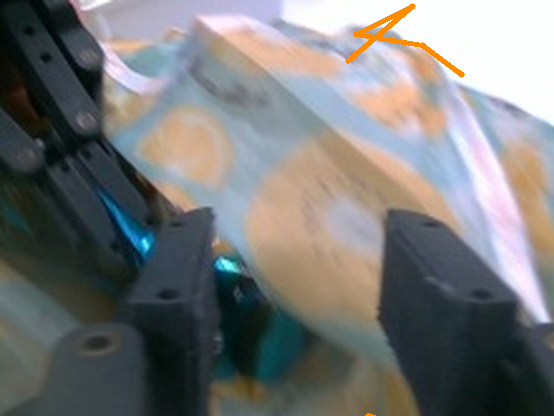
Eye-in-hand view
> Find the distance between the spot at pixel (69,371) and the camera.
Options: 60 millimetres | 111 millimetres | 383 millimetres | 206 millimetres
60 millimetres
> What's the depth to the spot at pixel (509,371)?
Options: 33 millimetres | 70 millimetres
70 millimetres
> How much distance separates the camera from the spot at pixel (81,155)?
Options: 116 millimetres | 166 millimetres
166 millimetres
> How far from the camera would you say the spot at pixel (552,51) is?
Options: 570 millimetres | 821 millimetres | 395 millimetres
395 millimetres
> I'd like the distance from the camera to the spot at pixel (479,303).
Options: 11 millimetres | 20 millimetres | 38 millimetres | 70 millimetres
70 millimetres
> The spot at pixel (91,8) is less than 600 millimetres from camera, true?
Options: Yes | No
Yes
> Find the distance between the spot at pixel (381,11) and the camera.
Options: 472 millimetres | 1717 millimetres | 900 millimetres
472 millimetres
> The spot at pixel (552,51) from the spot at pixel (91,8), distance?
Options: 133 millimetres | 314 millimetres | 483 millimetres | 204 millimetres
314 millimetres
